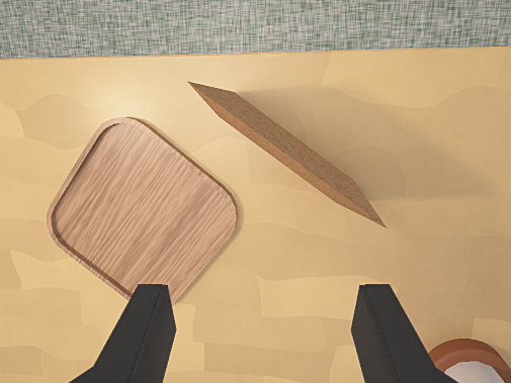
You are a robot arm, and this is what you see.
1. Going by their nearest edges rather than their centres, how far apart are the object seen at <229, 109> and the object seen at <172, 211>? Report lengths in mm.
About 56 mm
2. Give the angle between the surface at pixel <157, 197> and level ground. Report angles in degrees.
About 0°
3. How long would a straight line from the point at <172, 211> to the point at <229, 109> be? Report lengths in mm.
About 199 mm
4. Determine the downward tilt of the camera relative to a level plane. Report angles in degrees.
About 74°
